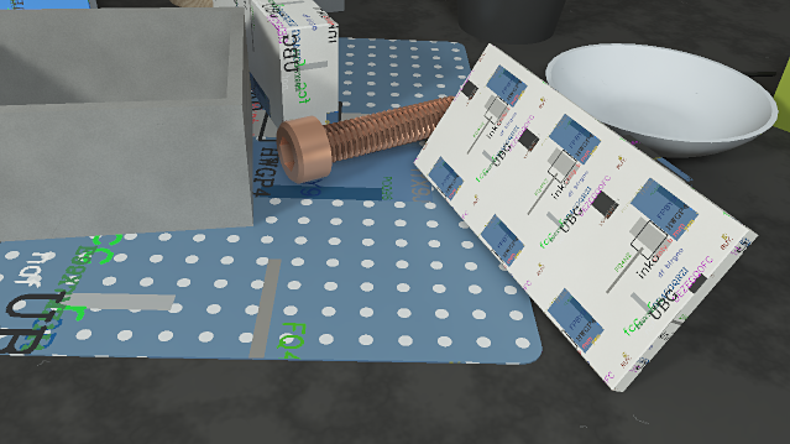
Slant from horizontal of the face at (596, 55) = 57°
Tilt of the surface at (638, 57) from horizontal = 55°
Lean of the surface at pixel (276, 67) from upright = 0°
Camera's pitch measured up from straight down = 54°
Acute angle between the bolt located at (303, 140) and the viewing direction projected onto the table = 58°
